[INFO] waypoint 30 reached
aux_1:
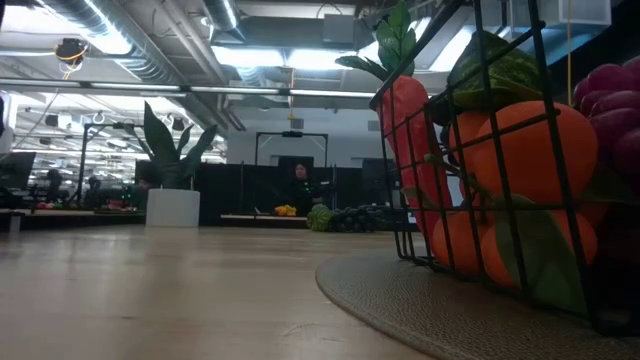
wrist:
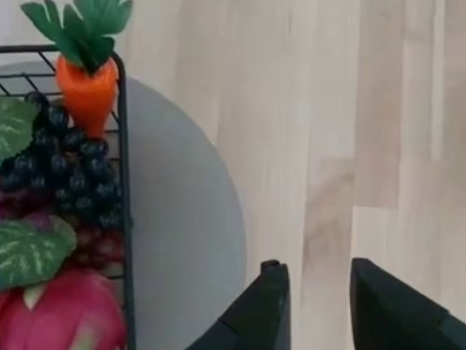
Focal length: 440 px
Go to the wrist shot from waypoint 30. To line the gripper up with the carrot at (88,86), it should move 13.5 cm to the left and 3.3 cm up.
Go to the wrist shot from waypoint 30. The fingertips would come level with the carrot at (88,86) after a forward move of 21.5 cm.
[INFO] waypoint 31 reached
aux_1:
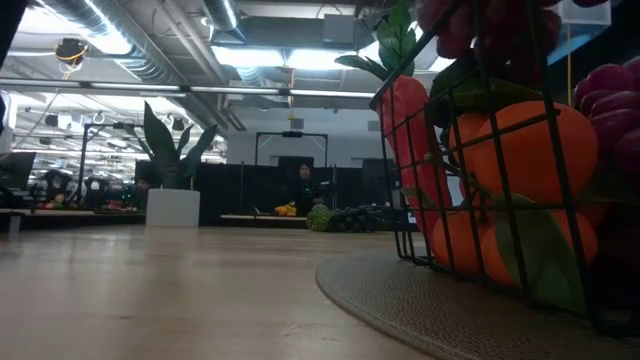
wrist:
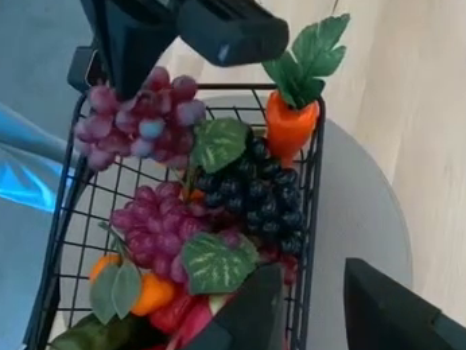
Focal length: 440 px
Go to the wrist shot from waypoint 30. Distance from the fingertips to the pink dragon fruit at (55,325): 26.8 cm.
